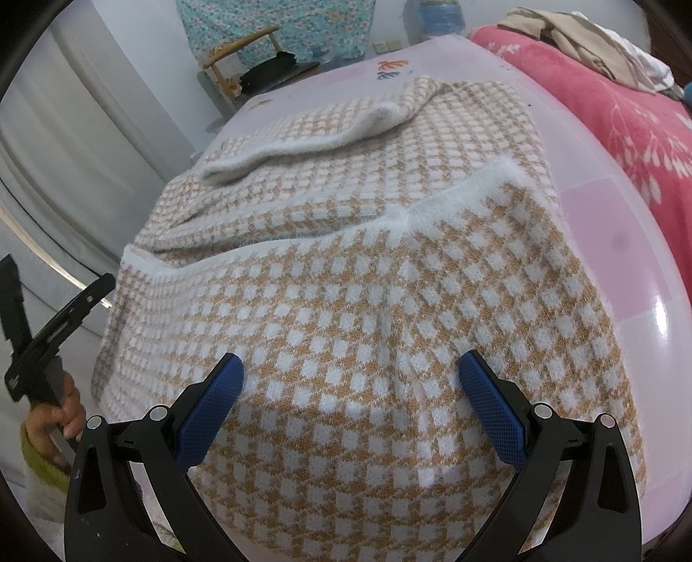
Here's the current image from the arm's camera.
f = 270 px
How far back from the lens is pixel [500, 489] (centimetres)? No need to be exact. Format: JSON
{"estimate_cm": 6}

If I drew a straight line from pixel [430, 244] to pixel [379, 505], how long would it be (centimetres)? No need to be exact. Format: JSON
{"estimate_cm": 11}

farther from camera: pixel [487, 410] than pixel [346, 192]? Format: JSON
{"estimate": false}

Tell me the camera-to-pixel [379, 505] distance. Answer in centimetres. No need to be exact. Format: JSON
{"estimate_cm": 7}

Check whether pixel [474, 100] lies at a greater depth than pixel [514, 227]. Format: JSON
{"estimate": true}

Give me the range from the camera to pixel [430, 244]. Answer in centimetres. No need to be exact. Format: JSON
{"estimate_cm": 11}

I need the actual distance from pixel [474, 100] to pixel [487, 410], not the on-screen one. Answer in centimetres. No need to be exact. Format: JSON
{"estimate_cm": 23}

